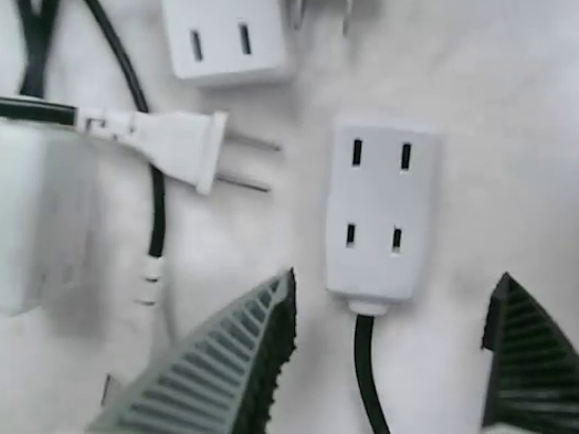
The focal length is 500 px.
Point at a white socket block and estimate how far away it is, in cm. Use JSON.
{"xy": [377, 208], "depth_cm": 13.4}
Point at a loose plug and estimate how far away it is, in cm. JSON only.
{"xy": [176, 144], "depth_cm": 12.9}
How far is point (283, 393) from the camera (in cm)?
16.0
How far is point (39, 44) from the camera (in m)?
0.129
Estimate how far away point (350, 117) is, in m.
0.132
